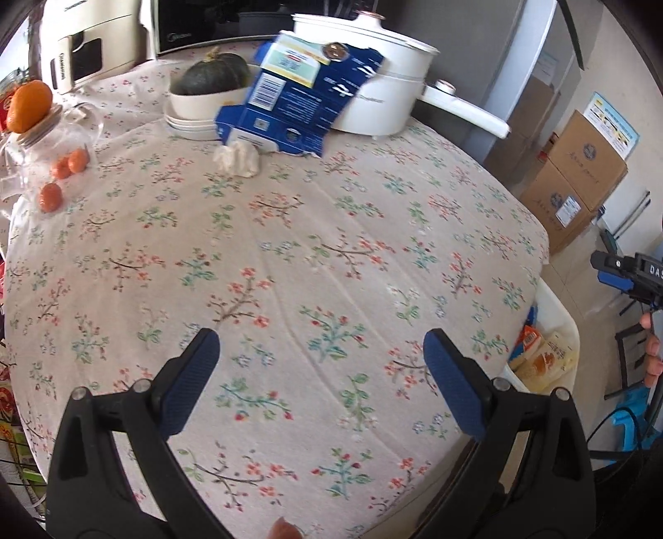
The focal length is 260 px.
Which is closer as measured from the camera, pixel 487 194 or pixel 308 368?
pixel 308 368

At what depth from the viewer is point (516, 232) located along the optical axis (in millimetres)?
308

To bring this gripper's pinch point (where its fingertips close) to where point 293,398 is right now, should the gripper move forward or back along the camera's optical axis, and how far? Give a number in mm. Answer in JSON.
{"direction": "forward", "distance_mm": 28}

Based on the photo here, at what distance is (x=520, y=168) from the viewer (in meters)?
0.811

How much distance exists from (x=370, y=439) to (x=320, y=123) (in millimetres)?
353

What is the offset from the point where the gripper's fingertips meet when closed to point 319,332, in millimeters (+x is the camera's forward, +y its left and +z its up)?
(60, 1, -20)

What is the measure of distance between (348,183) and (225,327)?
21.0 centimetres

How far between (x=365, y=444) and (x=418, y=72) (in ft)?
1.421

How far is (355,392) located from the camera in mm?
167

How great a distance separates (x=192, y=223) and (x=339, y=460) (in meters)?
0.242

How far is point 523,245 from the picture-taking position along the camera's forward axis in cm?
29.4

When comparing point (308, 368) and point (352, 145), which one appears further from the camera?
point (352, 145)

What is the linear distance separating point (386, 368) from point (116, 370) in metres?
0.216

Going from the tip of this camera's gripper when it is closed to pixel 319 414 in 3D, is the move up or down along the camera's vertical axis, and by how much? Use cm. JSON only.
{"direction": "down", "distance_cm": 7.2}

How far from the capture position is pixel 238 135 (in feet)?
0.886

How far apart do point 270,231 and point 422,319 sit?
0.161 metres

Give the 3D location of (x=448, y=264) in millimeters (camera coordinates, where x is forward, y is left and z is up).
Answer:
(247, -136, -4)

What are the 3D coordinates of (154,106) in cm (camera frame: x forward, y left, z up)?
(34.3, 31.8, 29.4)

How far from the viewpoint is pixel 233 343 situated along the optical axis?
6.84 inches

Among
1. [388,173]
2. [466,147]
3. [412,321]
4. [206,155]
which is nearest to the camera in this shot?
[412,321]

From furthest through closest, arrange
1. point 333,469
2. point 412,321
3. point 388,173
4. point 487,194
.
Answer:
1. point 487,194
2. point 388,173
3. point 412,321
4. point 333,469

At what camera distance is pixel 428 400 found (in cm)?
16.8

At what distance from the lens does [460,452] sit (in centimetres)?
14.3

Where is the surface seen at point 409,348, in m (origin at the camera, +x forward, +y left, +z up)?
(0.192, -0.073, -0.072)

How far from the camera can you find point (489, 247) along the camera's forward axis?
275 mm

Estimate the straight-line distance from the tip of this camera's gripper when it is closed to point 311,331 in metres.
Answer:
0.062

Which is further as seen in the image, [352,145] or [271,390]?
[352,145]
